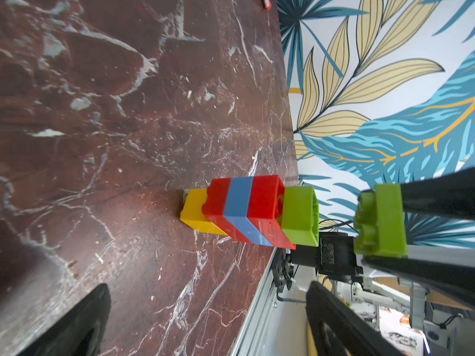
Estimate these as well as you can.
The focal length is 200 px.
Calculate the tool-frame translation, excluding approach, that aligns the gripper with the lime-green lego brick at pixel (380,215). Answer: 8.3 centimetres to the right, then 2.9 centimetres up.
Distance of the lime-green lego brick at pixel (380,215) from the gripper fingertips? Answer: Approximately 8.9 centimetres.
